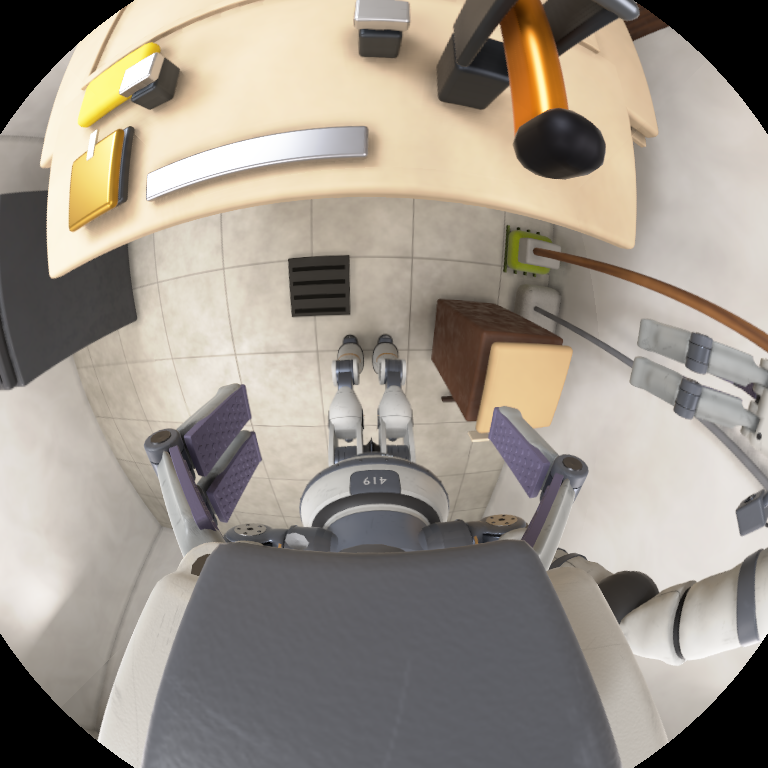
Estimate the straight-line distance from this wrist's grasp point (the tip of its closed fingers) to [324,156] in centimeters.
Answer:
33.0

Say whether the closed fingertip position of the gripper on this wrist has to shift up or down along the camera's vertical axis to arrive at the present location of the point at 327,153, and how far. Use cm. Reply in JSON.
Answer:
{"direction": "up", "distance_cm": 30.3}

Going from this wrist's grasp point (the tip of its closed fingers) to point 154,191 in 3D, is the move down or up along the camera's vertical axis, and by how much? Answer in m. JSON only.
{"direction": "up", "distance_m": 0.302}

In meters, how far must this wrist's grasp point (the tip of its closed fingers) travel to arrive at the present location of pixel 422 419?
1.453

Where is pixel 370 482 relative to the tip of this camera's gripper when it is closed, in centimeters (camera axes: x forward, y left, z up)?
(34.8, 1.9, -15.9)

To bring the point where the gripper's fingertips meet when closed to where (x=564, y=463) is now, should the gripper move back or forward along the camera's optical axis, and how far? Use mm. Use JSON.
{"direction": "back", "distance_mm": 48}

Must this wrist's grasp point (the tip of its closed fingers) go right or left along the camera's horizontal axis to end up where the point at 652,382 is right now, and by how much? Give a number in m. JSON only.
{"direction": "right", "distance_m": 0.169}

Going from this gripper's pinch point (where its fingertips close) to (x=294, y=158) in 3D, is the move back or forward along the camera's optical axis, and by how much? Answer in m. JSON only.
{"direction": "forward", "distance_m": 0.118}

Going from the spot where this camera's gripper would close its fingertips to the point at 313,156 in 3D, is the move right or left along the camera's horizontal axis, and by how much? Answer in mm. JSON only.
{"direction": "left", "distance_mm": 81}

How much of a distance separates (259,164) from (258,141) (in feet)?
0.119

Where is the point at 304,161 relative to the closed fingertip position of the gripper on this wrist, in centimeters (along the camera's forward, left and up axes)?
(12.6, 9.4, 29.9)

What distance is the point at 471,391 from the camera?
0.848m

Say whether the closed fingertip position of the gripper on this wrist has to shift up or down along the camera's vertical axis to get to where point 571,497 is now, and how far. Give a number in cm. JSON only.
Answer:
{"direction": "down", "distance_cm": 1.9}

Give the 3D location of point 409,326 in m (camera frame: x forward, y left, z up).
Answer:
(1.302, -0.122, 0.276)

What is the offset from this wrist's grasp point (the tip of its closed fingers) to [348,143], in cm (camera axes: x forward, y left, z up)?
(11.5, 3.8, 31.5)

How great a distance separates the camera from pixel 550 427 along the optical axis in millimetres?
1272

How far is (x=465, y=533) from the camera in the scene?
384 millimetres

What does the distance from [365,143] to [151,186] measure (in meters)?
0.321

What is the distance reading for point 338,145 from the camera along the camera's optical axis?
0.247m
